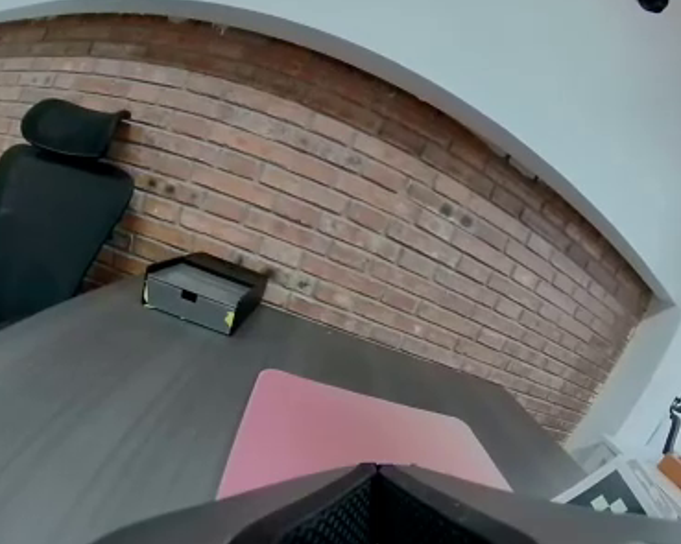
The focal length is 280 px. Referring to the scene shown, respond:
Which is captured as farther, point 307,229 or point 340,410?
point 307,229

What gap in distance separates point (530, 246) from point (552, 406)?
740mm

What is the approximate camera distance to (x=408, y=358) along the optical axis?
0.784 metres

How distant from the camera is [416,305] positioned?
0.809 meters

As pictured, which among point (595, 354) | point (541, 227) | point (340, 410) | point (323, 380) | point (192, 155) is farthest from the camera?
point (595, 354)

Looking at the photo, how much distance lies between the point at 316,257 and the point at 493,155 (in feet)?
1.976

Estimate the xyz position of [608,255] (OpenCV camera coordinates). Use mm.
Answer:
(1025, -120, 815)

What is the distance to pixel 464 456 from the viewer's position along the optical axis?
38.9cm

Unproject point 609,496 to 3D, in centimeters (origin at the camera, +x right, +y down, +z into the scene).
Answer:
(16.0, 12.6, 8.4)

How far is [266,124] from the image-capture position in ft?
2.383

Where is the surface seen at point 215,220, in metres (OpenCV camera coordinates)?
(-0.341, -0.148, 0.753)

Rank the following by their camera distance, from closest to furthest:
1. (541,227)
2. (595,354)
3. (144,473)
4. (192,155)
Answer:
(144,473)
(192,155)
(541,227)
(595,354)

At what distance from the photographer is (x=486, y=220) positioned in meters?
0.782

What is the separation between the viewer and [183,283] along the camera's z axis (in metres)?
0.543

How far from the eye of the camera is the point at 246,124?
72.3cm

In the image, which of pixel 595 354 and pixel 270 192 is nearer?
pixel 270 192

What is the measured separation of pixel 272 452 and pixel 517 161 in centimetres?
96.7

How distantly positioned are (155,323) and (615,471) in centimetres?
63.5

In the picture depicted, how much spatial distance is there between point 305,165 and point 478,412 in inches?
31.08

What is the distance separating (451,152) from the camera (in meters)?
0.750

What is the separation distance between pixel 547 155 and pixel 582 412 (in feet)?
3.918

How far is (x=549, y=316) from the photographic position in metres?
0.839
